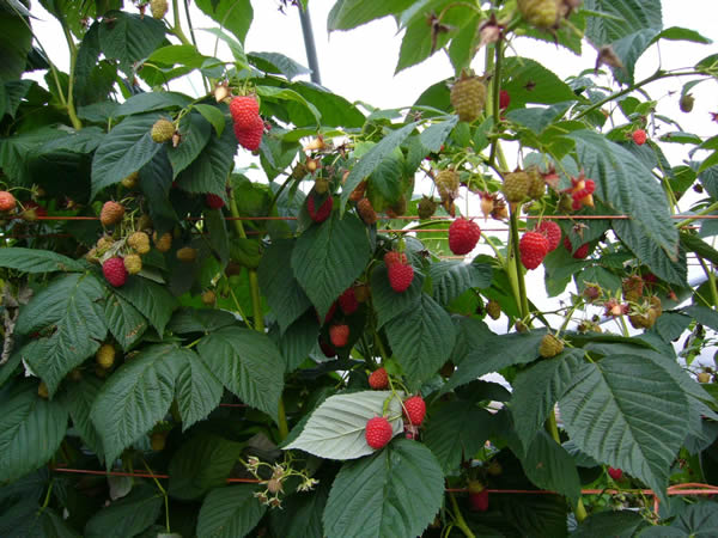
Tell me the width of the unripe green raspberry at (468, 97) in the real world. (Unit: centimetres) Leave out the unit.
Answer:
1.7
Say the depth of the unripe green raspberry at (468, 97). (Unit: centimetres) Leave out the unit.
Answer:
39.0
